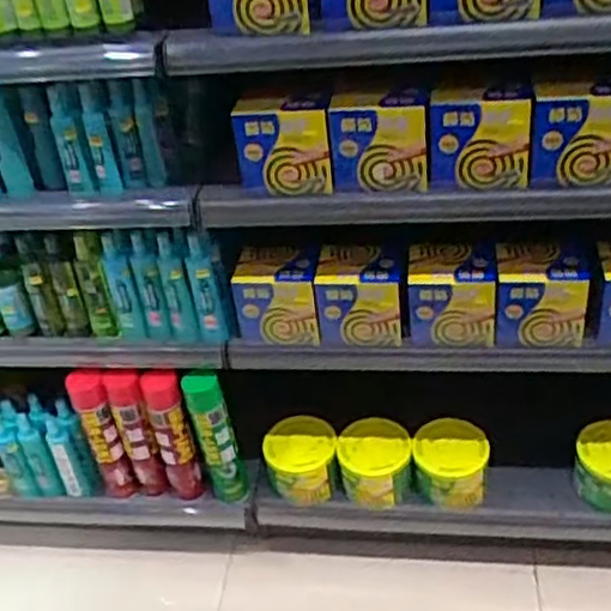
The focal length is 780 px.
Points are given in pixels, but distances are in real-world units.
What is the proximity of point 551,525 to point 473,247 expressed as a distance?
536 millimetres

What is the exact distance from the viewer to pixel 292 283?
1.218m

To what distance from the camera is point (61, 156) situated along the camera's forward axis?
1190mm

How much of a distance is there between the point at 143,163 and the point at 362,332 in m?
0.435

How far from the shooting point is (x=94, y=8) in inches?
39.85

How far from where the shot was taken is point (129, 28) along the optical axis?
1.042 metres

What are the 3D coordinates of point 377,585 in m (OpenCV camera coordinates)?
(0.138, 0.529, 1.512)

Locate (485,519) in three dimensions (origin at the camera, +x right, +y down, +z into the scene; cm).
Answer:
(32.3, 38.2, 141.8)

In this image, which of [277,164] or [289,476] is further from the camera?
[289,476]

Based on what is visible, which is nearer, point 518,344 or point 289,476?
point 518,344

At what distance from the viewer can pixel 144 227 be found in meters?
1.187

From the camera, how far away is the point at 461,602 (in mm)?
1478

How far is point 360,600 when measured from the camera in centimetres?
149.2

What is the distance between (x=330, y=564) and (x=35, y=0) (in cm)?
112.3

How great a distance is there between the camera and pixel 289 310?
1.251 m

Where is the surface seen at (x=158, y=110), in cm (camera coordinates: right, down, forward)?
(-21.8, -28.9, 114.9)

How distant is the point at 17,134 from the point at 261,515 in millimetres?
820

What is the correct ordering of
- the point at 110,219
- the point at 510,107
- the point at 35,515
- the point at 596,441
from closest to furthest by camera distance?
the point at 510,107 → the point at 110,219 → the point at 596,441 → the point at 35,515

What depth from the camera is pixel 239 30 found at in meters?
1.001

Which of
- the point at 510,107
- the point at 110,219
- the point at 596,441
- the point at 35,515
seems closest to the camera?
the point at 510,107

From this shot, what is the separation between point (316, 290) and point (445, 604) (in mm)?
676

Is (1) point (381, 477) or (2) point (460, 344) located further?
(1) point (381, 477)

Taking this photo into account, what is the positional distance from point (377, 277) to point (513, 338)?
23.5 centimetres
